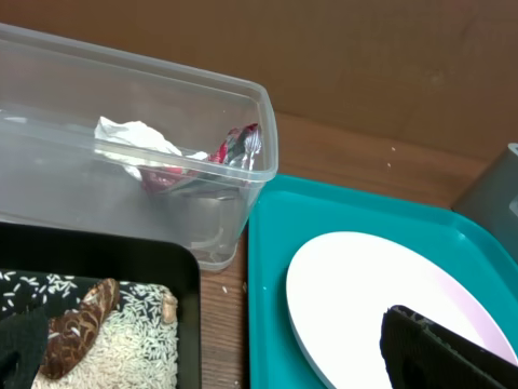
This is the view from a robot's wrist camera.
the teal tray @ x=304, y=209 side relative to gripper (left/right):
right
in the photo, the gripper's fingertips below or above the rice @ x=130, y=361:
above
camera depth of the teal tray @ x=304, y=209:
15.8 inches
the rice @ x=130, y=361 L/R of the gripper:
left
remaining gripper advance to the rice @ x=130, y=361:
3.3 inches
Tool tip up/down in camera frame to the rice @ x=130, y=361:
down
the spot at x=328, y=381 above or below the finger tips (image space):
below
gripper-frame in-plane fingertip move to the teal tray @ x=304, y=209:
right by 4.0 inches and down by 4.7 inches
